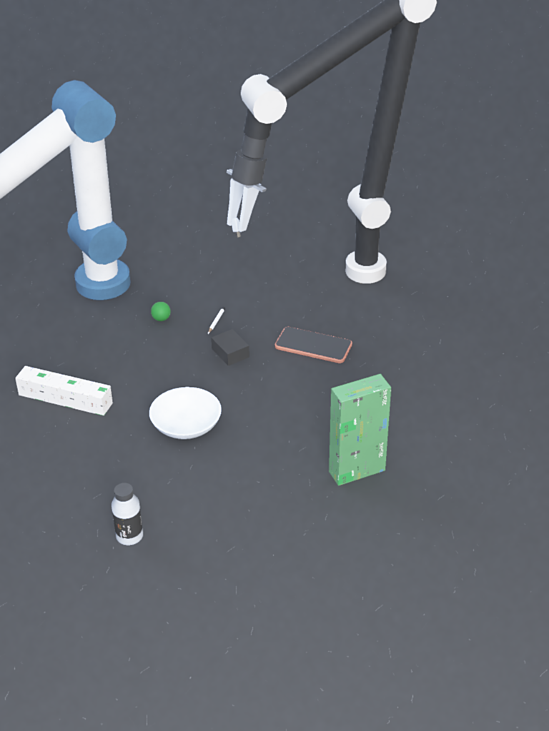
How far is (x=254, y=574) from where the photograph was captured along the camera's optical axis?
1.869 meters

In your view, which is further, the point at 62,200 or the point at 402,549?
the point at 62,200

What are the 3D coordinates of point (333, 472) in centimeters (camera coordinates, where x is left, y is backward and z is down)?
(-10.3, -202.3, 18.8)

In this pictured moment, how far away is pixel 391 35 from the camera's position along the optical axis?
2171 mm

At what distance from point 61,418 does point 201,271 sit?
0.527 meters

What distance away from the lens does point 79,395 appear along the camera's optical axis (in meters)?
2.152

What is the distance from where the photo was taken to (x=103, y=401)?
214.7cm

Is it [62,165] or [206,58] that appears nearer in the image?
[62,165]

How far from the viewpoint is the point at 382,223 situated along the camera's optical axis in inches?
94.14

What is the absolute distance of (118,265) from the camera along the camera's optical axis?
2478 millimetres

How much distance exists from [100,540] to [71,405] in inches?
13.54

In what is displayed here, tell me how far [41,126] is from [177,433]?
2.125 ft

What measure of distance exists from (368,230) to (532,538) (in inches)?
30.88

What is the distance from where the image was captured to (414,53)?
3.337 metres

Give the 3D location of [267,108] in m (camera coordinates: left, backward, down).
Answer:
(0.013, -2.144, -0.478)

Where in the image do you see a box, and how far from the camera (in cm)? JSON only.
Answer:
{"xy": [64, 390], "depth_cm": 215.7}

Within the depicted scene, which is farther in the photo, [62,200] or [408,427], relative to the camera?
[62,200]

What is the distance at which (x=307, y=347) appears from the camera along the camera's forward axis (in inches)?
90.55
